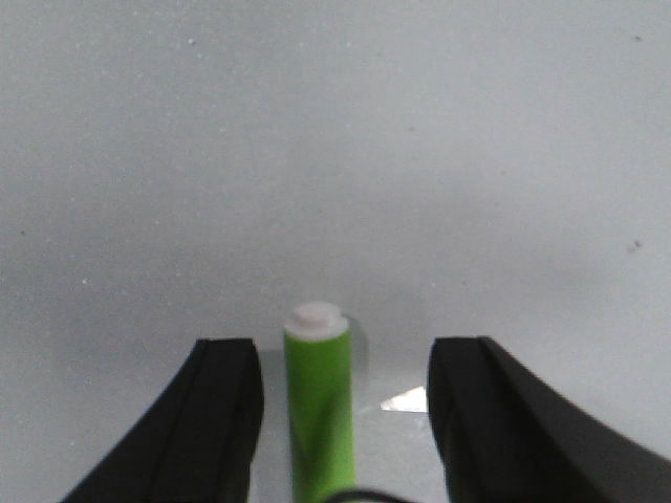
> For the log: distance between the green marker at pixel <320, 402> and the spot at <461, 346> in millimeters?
37
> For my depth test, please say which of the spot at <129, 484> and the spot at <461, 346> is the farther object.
spot at <461, 346>
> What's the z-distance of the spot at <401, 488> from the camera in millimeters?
139
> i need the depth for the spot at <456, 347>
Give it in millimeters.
108
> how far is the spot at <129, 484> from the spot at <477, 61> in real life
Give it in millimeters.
110
